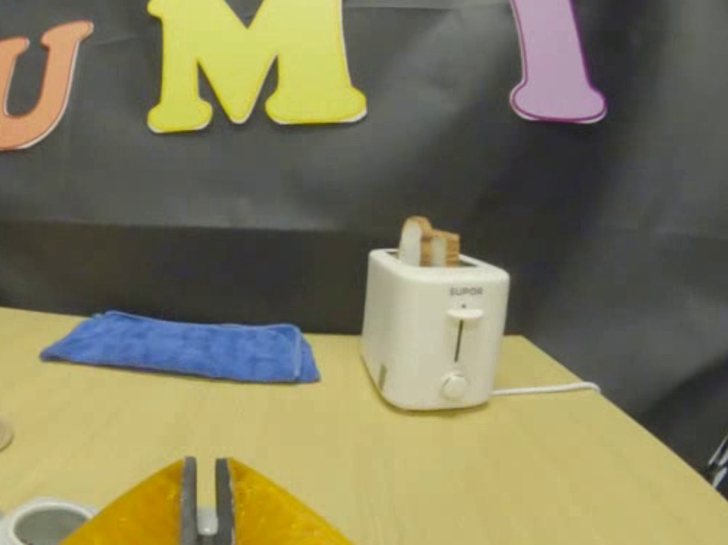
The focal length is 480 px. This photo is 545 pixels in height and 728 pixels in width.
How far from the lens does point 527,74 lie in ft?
1.871

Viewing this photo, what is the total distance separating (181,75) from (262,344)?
51.2 centimetres

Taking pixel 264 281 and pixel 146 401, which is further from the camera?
pixel 264 281

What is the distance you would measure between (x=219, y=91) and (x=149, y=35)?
0.210m

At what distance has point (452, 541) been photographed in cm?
26.0

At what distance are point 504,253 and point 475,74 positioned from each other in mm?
289

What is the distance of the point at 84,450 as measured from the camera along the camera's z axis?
312 millimetres

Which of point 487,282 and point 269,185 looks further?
point 269,185

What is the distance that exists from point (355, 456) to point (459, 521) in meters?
0.123

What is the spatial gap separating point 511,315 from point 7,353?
74.7 centimetres

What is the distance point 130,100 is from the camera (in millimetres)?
669

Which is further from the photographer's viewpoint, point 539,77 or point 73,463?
point 539,77

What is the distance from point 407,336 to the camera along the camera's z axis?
453 millimetres

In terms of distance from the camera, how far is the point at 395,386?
46.5 cm

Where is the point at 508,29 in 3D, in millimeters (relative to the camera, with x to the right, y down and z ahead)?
(242, -382, 564)

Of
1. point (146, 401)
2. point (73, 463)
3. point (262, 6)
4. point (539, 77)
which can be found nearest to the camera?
point (73, 463)

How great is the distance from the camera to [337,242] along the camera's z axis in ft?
2.180

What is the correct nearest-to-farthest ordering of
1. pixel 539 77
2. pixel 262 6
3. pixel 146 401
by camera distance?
pixel 146 401, pixel 539 77, pixel 262 6

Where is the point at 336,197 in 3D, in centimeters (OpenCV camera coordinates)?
(-3.7, -12.1, 65.2)

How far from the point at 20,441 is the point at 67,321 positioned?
16.85 inches

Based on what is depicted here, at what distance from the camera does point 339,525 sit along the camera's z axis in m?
0.275

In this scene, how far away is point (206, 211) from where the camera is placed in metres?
0.666

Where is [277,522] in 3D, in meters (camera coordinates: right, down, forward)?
(-0.016, 0.071, 0.098)
